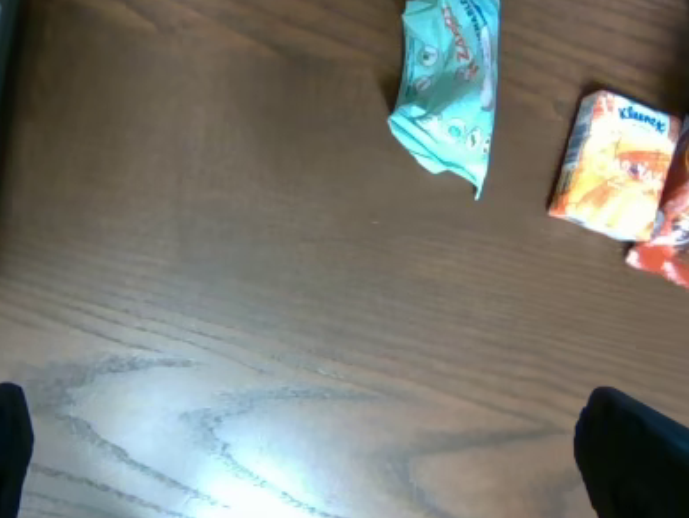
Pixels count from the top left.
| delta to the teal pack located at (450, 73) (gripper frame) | Right by 8.0 cm, then up by 0.5 cm, then forward by 23.7 cm. |
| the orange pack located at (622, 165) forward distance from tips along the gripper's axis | 22.7 cm. |
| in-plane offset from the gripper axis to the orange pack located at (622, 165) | Right by 17.9 cm, then down by 4.3 cm. |
